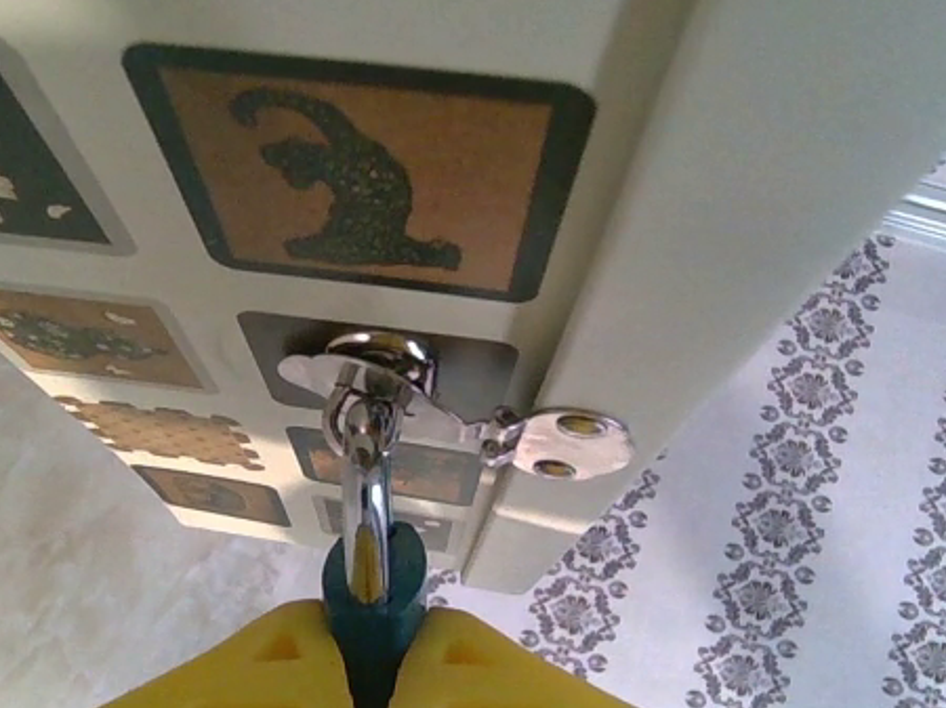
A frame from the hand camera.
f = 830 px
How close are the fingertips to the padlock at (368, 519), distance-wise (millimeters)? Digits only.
22
